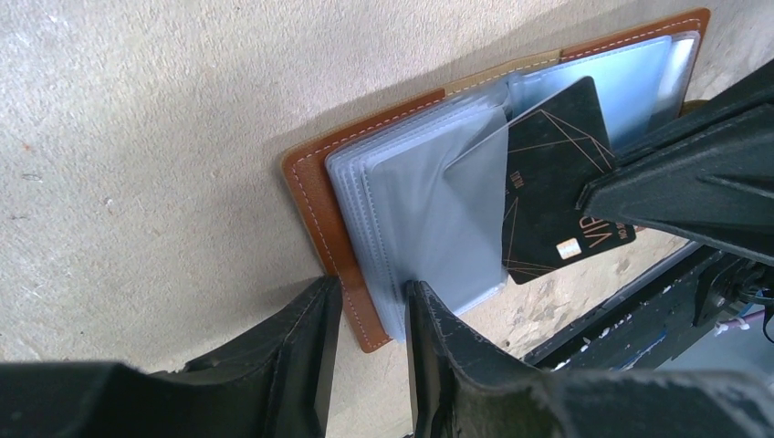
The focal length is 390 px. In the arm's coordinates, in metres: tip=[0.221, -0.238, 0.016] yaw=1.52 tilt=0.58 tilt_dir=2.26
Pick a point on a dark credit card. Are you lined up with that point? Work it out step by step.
Dark credit card: at (559, 155)
Spot straight below the gripper: (372, 286)
Gap right in the image ~ 0.065 m
Gap up in the image ~ 0.048 m
Image right, in the arm's axes = (cos(yaw), sin(yaw)) = (cos(1.52), sin(1.52)) = (0.051, 0.999)
Image up, in the arm's axes = (-sin(yaw), cos(yaw)) = (-0.999, 0.051)
Move = gap right * image right + gap up * image up = 0.065 * (0.051, 0.999) + 0.048 * (-0.999, 0.051) = (-0.045, 0.067) m
Goal = tip + move = (0.221, -0.238) + (-0.045, 0.067) = (0.176, -0.171) m
Length of the move = sqrt((-0.045)**2 + 0.067**2) = 0.081 m
Lined up (within 0.02 m)? 0.081 >= 0.02, so no
